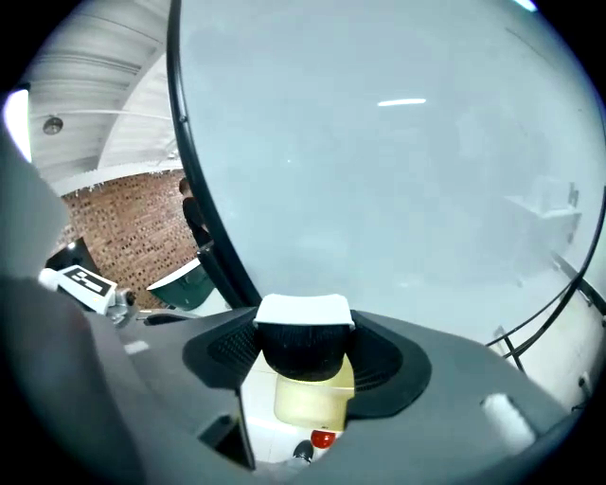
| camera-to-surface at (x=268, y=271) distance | 11.3cm |
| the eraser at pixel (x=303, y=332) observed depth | 7.1cm |
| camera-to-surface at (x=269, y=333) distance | 7.3cm |
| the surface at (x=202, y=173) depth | 8.3cm |
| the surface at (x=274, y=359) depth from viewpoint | 7.5cm |
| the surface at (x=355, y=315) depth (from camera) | 7.6cm |
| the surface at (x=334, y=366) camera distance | 7.5cm |
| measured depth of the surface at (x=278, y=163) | 8.1cm |
